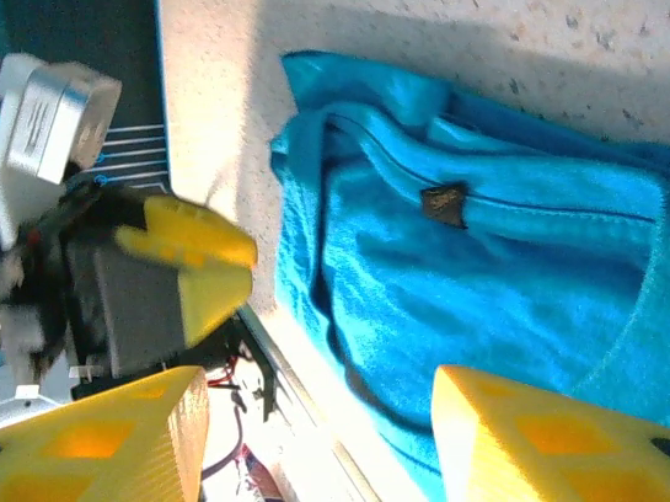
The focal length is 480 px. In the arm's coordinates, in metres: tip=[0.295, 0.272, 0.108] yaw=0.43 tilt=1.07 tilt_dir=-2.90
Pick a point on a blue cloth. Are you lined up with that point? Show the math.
Blue cloth: pixel (566, 289)
Where the gripper would land if it went straight down: (561, 300)
Offset right in the picture ≈ 0.000 m
Offset up in the picture ≈ 0.003 m
Picture right, in the arm's axes = (cos(yaw), sin(yaw)) = (cos(0.43), sin(0.43)) = (0.909, 0.417)
Picture up, in the arm's axes = (-sin(yaw), cos(yaw)) = (-0.417, 0.909)
Move = offset right × picture right + offset up × picture up = 0.000 × (0.909, 0.417) + 0.003 × (-0.417, 0.909) = (-0.001, 0.003) m
New position = tip + move = (0.295, 0.272) + (-0.001, 0.003) = (0.294, 0.275) m
Distance to move = √((-0.001)² + 0.003²) = 0.003 m
Lined up (within 0.02 m)? 0.003 < 0.02, so yes
